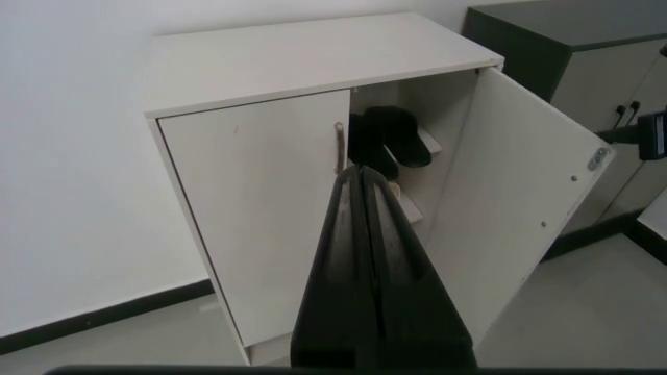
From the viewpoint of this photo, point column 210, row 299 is 1.052 m away.
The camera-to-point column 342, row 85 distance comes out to 0.450 m.
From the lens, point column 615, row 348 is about 1.135 m away.
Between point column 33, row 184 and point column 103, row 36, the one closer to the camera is point column 103, row 36.
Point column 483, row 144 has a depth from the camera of 0.602 m.
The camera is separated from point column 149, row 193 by 0.775 m.
